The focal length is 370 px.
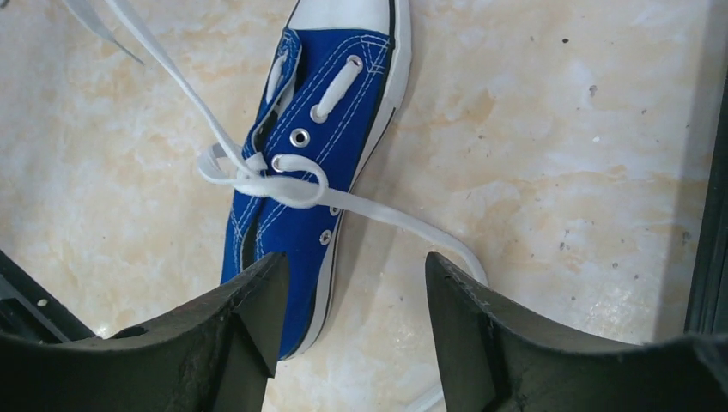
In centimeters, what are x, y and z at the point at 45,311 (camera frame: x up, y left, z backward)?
(-9.9, 30.8, -35.5)

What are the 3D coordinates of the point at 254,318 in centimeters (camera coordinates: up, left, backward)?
(-3.0, 3.0, -10.2)

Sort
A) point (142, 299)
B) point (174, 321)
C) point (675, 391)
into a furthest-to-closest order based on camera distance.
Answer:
point (142, 299) → point (174, 321) → point (675, 391)

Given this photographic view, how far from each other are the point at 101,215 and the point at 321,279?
24.5cm

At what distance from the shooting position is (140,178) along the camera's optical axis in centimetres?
31.7

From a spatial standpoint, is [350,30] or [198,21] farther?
[198,21]

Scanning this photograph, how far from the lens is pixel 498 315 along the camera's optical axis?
0.278 feet

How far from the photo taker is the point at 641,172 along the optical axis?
0.597 ft

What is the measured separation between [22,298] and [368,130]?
1.336 feet

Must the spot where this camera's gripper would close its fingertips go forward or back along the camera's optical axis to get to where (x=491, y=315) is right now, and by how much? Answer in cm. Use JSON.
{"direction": "back", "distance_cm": 6.5}

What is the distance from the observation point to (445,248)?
0.704 feet

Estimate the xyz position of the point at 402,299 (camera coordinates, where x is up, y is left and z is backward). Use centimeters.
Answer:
(-5.5, -2.3, -22.2)

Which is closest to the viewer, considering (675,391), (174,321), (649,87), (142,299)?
(675,391)

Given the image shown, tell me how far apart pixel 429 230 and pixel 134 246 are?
0.252 m

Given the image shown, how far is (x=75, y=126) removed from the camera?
358mm

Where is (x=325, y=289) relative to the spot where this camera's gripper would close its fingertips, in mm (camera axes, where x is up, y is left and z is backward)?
(-28, 19, -71)

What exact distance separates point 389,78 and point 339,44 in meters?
0.033

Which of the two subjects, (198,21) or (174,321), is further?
(198,21)

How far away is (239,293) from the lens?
0.322ft

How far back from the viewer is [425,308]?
216 mm

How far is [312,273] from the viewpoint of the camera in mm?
204

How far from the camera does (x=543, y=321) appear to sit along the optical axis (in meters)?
0.083

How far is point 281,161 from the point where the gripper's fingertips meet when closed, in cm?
6.8

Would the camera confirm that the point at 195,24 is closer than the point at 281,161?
No

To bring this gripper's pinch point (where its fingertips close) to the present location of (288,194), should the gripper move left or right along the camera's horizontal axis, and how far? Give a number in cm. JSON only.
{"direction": "left", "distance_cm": 3.4}

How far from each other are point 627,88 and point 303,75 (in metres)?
0.173
